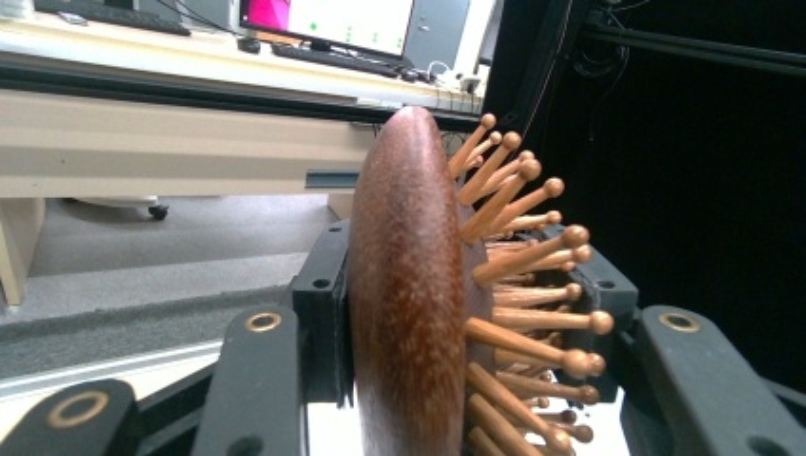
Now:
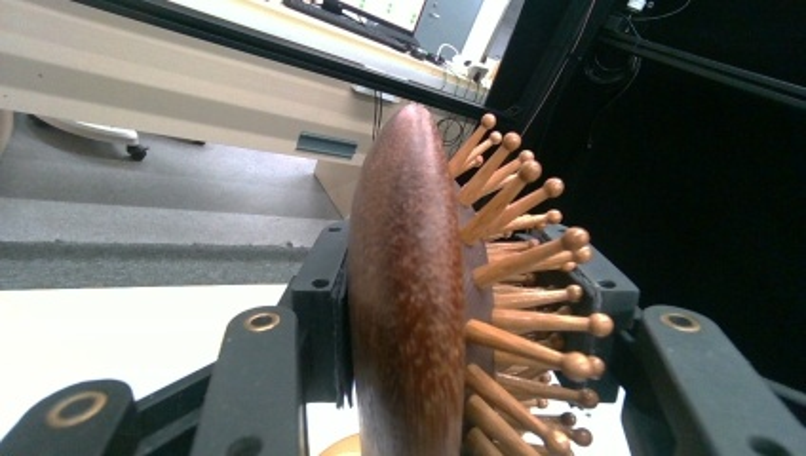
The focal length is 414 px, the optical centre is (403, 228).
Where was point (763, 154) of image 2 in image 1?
[767, 125]
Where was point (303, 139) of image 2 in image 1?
[310, 177]
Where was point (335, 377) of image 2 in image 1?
on the gripper
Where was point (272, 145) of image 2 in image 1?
[283, 187]
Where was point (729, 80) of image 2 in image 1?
[718, 57]
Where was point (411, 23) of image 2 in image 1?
[398, 48]
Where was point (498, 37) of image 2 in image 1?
[488, 39]
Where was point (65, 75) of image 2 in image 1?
[84, 156]
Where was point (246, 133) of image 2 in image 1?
[256, 181]
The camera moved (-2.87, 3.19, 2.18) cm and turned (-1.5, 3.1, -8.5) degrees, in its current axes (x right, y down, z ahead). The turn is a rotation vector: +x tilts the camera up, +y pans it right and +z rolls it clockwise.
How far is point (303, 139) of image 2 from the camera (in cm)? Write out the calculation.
Same point in image 1: (310, 177)
Lens distortion: small
With the camera's turn undone = (310, 177) rotated by (1.5, -3.1, 8.5) degrees = (295, 150)
Shift in y = 150 - 139 = 11 px
Pixels from centre = 150 - 228 = -78 px
Depth = (focal length · move down - pixels from centre · move ahead) / shift = (414 · 3.19 - (-78) · 2.18) / 11 = (1320.66 - (-170.04)) / 11 = 1490.7 / 11 = 135.5 cm
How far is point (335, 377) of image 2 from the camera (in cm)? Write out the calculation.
Same point in image 1: it moves with the camera, so can't triangulate
Depth ≈ 8.6 cm
